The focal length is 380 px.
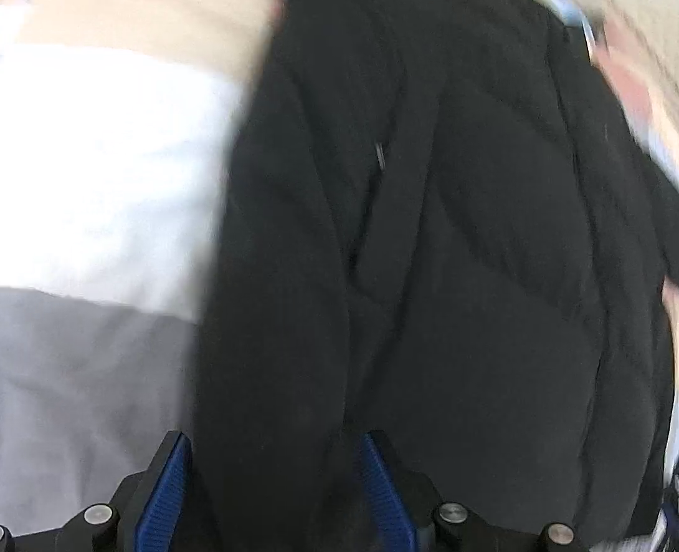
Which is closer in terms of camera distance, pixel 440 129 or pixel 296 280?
pixel 296 280

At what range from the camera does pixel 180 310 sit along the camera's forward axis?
0.573 feet

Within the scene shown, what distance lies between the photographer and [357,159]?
19.7cm

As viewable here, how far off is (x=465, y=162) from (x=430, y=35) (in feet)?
0.415

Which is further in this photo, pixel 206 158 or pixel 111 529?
pixel 206 158

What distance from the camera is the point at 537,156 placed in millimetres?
278

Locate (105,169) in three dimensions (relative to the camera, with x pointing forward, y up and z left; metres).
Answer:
(0.177, 0.064, 0.124)

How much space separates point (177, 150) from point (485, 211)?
18.8cm

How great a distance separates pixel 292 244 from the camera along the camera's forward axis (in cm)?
16.4

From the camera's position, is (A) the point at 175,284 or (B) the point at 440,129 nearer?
(A) the point at 175,284

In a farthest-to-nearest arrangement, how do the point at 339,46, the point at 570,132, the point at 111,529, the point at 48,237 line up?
the point at 570,132 → the point at 339,46 → the point at 48,237 → the point at 111,529

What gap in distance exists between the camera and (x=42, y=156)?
16.3 cm

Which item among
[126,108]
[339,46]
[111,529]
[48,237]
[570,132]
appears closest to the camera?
[111,529]

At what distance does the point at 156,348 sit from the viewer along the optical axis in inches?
6.47

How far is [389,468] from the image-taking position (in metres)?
0.091

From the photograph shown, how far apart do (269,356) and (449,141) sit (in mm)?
182

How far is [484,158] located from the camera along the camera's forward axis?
0.245 meters

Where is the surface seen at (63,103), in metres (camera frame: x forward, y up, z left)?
(0.173, 0.116, 0.160)

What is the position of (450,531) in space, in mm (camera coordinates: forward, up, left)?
(66, -52, -26)

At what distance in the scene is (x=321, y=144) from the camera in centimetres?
19.1

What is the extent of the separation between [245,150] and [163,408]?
0.129 metres

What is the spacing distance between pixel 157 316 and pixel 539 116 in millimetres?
351

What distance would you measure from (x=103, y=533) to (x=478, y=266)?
0.221 meters
